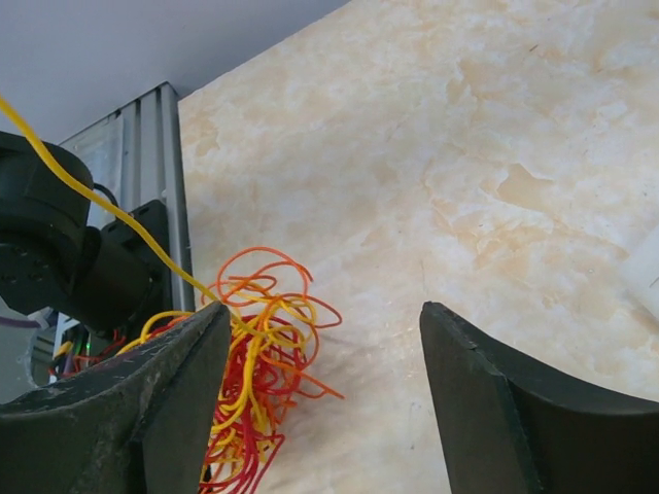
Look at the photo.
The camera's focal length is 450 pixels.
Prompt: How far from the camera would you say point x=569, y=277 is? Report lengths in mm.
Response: ~238mm

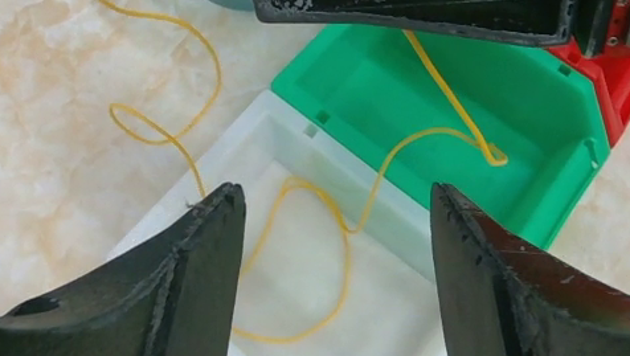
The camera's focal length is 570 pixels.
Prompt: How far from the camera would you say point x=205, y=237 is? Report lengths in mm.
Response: ~108mm

